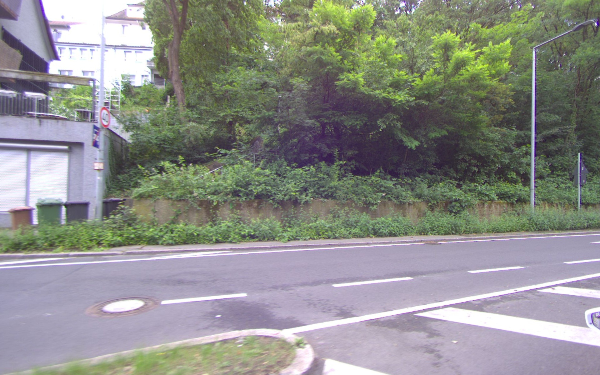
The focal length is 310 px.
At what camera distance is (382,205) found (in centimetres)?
1204

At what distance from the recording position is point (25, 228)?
777 cm

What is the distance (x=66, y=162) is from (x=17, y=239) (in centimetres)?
497

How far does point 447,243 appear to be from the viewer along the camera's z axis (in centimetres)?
950

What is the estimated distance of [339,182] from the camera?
11.6m

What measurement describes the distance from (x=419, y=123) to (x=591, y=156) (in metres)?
14.9

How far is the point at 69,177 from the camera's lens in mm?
11584

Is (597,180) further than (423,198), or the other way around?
(597,180)

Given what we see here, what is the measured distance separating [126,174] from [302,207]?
838 centimetres

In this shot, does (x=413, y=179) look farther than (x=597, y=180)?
No

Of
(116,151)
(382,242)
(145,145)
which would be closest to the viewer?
(382,242)

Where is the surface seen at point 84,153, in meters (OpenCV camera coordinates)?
(-8.17, -1.31, 11.53)

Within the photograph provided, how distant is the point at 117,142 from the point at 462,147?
16.7 m

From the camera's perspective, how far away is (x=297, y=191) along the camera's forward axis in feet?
37.7

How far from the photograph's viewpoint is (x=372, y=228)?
11.1 meters

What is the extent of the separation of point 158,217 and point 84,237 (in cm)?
183

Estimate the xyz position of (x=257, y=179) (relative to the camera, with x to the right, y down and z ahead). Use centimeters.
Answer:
(-154, -34, 1064)

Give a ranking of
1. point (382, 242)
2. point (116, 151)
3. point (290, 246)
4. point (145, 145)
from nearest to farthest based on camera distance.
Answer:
point (290, 246)
point (382, 242)
point (116, 151)
point (145, 145)

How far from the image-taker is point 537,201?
50.7 feet

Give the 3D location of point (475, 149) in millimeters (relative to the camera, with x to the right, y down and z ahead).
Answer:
(8800, -1968, 15623)

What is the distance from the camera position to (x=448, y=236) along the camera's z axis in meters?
10.6

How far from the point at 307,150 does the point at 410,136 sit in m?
5.13

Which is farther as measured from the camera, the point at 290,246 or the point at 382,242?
the point at 382,242
